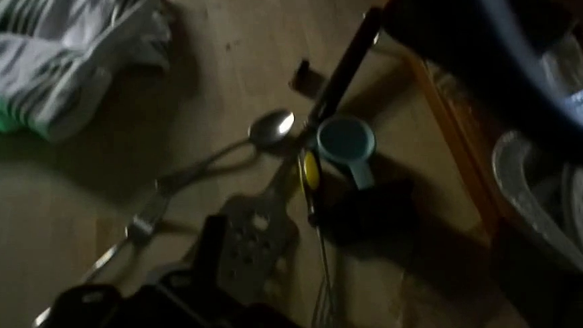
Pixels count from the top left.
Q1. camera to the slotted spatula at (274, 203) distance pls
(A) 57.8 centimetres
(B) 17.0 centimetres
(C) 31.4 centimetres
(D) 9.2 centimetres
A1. (A) 57.8 centimetres

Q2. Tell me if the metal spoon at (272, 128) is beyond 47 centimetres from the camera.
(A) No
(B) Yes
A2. (B) Yes

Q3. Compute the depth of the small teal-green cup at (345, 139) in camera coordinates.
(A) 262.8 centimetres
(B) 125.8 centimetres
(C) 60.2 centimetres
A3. (C) 60.2 centimetres

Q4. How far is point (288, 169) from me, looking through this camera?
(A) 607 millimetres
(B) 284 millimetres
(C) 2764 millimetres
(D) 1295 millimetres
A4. (A) 607 millimetres

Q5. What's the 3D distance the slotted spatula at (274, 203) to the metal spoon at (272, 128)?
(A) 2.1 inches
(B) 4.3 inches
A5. (B) 4.3 inches

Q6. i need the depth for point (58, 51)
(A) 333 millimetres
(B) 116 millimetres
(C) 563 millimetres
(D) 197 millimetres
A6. (C) 563 millimetres

